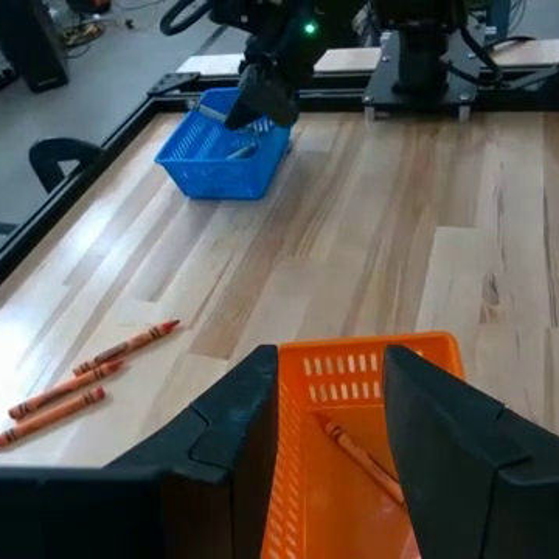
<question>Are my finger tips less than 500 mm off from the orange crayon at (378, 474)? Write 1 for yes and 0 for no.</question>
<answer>1</answer>
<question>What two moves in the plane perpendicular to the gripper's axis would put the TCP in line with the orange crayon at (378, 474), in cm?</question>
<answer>Right by 4.2 cm, down by 15.4 cm</answer>
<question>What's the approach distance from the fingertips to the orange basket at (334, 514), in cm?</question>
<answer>About 13.2 cm</answer>
